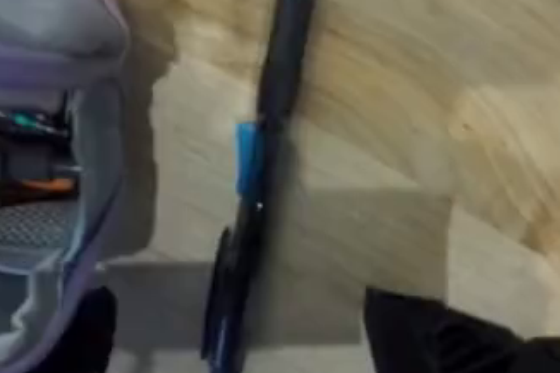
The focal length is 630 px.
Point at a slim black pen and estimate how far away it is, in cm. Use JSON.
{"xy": [246, 217], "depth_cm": 19.6}
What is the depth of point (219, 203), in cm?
20.3
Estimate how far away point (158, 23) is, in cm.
18.4
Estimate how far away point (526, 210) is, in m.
0.201
